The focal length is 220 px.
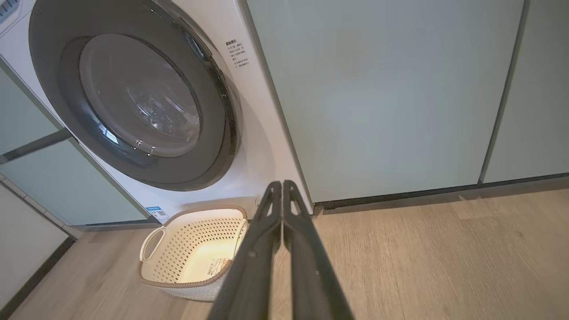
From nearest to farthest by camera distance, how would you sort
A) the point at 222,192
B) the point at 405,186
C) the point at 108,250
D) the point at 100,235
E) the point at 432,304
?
1. the point at 432,304
2. the point at 405,186
3. the point at 222,192
4. the point at 108,250
5. the point at 100,235

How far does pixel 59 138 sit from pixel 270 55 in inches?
26.16

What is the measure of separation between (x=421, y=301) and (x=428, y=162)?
29.6 centimetres

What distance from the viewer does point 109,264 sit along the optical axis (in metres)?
0.83

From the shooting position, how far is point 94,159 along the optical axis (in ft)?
2.13

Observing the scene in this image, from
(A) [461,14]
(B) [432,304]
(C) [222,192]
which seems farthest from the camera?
(C) [222,192]

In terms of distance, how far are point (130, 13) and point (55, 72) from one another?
26.7 centimetres

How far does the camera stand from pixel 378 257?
1.741 feet

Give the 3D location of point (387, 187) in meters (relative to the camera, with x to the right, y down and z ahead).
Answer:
(0.270, 0.072, 0.555)

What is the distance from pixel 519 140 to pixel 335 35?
449mm

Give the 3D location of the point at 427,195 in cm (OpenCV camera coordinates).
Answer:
(42.2, 10.5, 62.1)

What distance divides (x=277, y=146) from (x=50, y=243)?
127.4cm

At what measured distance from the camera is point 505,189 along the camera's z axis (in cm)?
55.3

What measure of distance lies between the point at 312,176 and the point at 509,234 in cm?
47.8

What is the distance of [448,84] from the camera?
14.92 inches

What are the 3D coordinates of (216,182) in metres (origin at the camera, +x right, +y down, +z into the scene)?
(-0.190, 0.066, 0.622)

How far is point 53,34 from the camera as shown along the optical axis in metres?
0.38

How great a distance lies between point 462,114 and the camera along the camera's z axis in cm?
41.0

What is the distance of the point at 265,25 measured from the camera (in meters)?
0.35

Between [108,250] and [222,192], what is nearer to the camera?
[222,192]

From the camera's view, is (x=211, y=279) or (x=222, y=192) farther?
(x=222, y=192)

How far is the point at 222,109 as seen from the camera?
420 millimetres

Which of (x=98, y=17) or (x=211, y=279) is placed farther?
(x=211, y=279)
